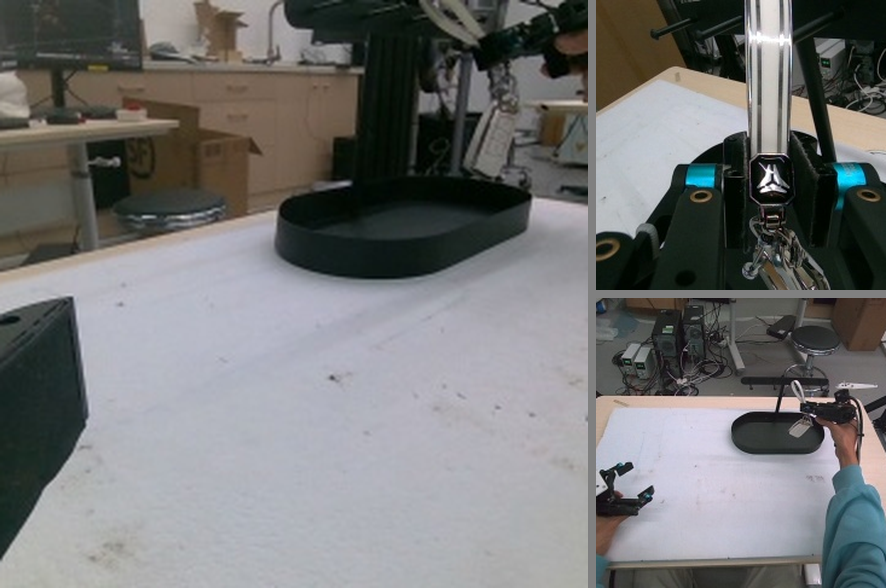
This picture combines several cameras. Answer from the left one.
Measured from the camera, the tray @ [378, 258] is 15 inches away.
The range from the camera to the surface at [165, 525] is 7 inches.
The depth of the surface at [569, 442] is 9 inches.
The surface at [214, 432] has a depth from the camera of 9 inches.
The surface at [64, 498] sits 7 inches from the camera.
